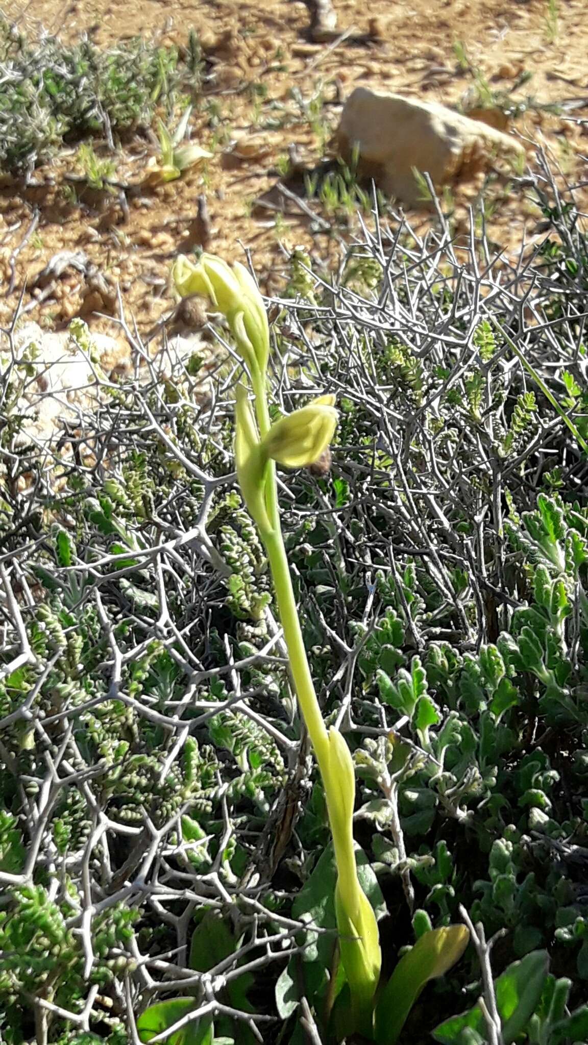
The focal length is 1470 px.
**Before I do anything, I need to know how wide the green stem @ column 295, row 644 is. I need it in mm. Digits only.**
4

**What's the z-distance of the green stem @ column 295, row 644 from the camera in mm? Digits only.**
336

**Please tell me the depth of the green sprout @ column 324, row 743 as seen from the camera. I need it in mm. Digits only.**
347

